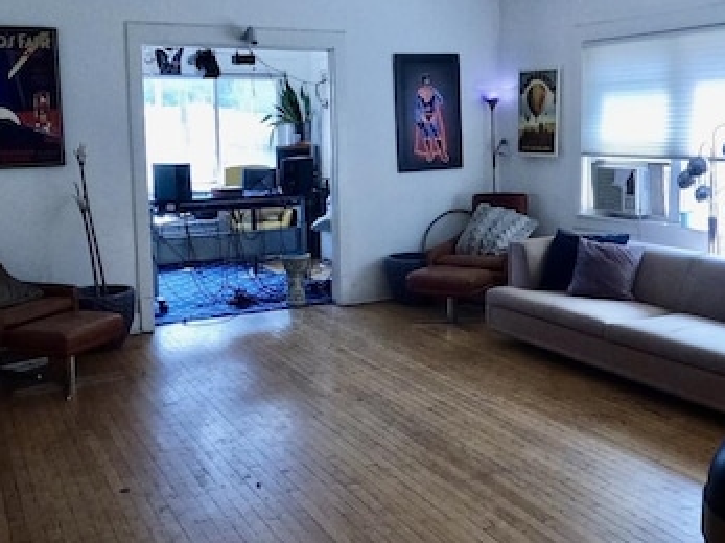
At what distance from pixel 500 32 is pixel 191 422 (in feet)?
15.3

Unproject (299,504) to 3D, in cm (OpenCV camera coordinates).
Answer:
(-25, 96, 337)

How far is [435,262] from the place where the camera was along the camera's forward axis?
21.7 feet

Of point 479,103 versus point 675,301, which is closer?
point 675,301

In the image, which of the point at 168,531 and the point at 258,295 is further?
the point at 258,295

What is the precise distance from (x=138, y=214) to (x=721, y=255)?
4.19 m

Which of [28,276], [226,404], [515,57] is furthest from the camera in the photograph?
[515,57]

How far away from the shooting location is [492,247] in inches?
257

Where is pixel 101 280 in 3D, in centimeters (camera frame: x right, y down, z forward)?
(-191, 6, 595)

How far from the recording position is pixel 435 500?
334 centimetres

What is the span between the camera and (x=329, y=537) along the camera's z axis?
309 centimetres

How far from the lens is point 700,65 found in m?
5.21

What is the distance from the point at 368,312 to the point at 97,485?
3.34m

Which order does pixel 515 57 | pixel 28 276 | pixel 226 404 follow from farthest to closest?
pixel 515 57, pixel 28 276, pixel 226 404

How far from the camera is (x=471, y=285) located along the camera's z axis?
6.00 meters

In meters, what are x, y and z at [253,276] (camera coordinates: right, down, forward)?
(-1.13, 0.04, 8.40)

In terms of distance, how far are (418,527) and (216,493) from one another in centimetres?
92

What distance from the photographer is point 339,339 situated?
5.88 metres

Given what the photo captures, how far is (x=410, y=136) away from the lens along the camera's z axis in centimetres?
694

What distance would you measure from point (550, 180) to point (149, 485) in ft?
14.5

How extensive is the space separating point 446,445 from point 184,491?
1225 millimetres

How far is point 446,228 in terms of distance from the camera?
23.9ft

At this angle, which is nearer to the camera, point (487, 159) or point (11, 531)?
point (11, 531)
